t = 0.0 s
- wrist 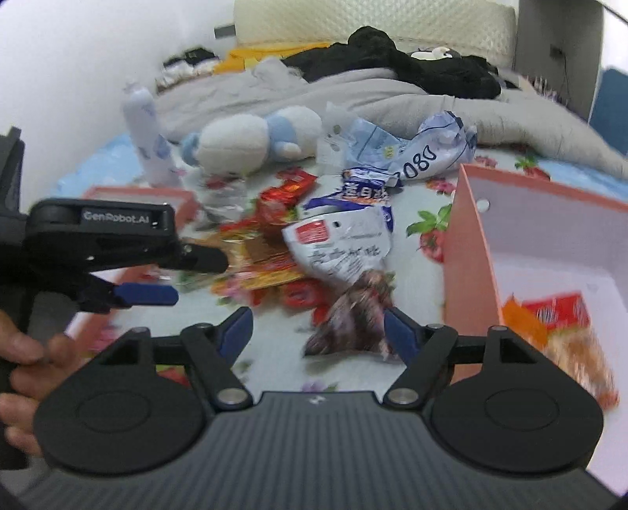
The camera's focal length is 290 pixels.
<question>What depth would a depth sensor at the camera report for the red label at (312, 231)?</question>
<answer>30.9 centimetres.</answer>
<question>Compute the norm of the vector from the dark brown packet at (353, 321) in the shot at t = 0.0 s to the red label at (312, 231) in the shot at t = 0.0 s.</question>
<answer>10.9 centimetres.</answer>
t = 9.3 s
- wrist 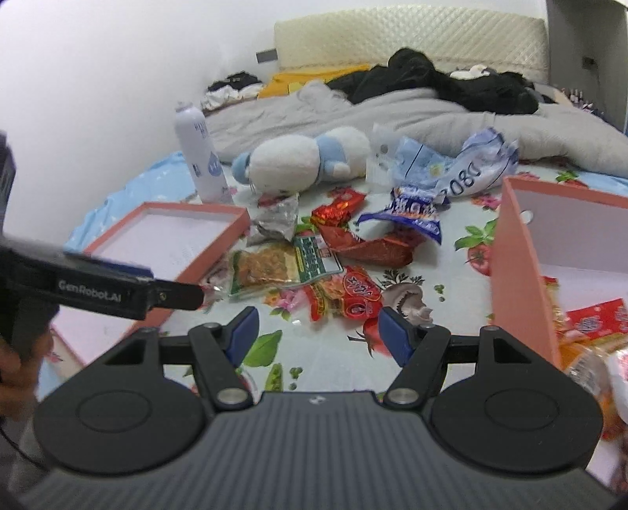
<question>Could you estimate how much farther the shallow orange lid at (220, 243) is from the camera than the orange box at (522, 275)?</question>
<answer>23.5 centimetres.</answer>
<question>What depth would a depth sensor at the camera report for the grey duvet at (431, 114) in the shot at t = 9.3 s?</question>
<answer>60.7 centimetres.</answer>
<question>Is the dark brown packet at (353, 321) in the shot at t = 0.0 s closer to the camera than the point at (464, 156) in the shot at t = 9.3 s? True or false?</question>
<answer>True.</answer>
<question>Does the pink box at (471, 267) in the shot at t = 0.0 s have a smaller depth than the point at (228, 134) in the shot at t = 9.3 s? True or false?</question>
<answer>True.</answer>
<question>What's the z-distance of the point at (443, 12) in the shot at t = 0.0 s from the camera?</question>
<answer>122.8 centimetres.</answer>
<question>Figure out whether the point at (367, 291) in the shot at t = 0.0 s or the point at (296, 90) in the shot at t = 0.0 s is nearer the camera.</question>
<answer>The point at (367, 291) in the shot at t = 0.0 s.</answer>
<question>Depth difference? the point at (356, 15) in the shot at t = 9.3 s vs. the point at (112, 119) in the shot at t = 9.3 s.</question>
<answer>27.1 centimetres.</answer>
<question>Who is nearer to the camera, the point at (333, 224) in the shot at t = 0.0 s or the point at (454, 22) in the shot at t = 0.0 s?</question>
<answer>The point at (333, 224) in the shot at t = 0.0 s.</answer>
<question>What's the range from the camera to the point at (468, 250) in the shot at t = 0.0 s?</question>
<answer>22.6 centimetres.</answer>
